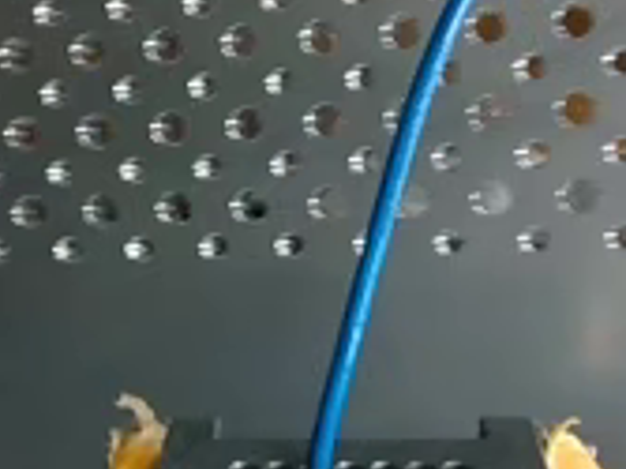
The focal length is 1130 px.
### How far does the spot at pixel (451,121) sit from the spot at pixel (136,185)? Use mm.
81

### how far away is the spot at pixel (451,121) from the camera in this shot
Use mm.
270

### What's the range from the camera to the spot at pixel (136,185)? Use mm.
289

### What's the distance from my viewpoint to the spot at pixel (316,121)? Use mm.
277

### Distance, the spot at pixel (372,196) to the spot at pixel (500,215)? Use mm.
31

